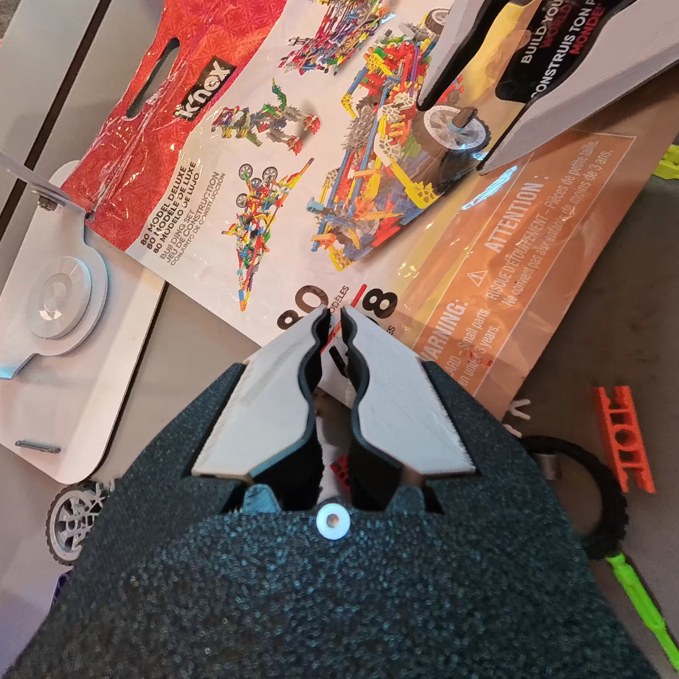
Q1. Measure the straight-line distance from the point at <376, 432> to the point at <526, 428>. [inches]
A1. 3.4 in

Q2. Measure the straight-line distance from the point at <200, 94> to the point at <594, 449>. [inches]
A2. 12.2 in

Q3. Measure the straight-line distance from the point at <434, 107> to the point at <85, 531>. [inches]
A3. 12.3 in

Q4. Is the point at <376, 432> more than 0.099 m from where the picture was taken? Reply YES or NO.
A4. NO

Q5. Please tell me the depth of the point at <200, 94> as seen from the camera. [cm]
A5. 20.4 cm

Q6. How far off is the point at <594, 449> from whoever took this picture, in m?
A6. 0.113 m

